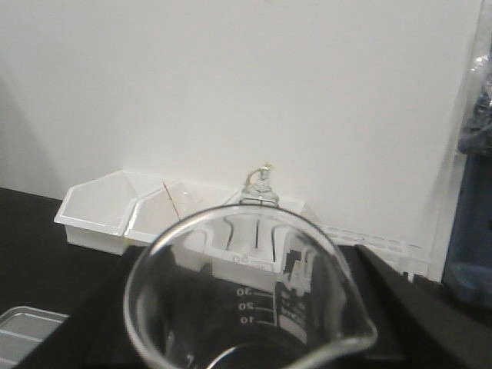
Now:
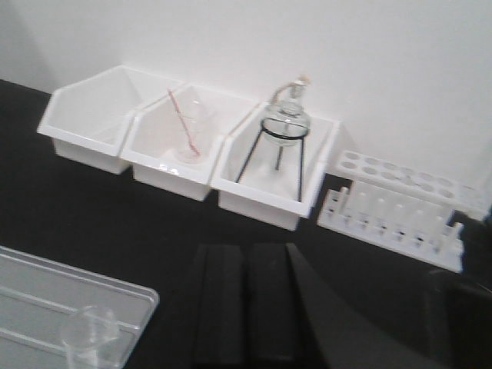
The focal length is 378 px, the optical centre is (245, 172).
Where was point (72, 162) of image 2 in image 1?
[80, 247]
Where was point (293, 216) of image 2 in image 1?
[271, 278]
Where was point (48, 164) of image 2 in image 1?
[59, 249]
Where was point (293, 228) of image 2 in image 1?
[272, 290]
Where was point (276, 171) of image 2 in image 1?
[257, 247]
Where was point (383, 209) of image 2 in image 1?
hidden
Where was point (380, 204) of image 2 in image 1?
hidden
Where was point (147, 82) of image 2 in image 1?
[145, 181]
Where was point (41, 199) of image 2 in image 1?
[54, 275]
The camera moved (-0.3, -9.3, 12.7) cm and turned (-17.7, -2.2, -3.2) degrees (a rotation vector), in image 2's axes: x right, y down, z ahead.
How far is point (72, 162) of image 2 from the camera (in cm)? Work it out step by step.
Same point in image 1: (80, 247)
Lens distortion: small
Without the rotation = (80, 247) rotated by (17.7, 2.2, 3.2) degrees = (98, 120)
Shift in y = 120 - 162 = -42 px
Pixels from centre = 120 - 172 = -52 px
Depth = (focal length * move down - pixels from centre * move ahead) / shift = (378 * (-9.3) - (-52) * 12.7) / (-42) = (-3515.4 - (-660.4)) / (-42) = -2855 / (-42) = 68.0 cm
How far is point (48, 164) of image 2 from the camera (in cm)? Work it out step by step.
Same point in image 1: (59, 249)
Lens distortion: small
Without the rotation = (59, 249) rotated by (17.7, 2.2, 3.2) degrees = (78, 121)
Shift in y = 121 - 164 = -43 px
Pixels from centre = 121 - 172 = -51 px
Depth = (focal length * move down - pixels from centre * move ahead) / shift = (378 * (-9.3) - (-51) * 12.7) / (-43) = (-3515.4 - (-647.7)) / (-43) = -2867.7 / (-43) = 66.7 cm
